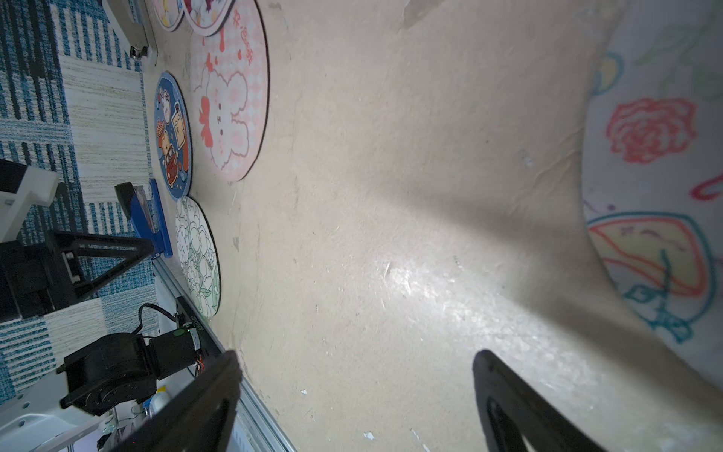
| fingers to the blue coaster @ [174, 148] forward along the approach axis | 34.1 centimetres |
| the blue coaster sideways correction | 29.0 centimetres to the left |
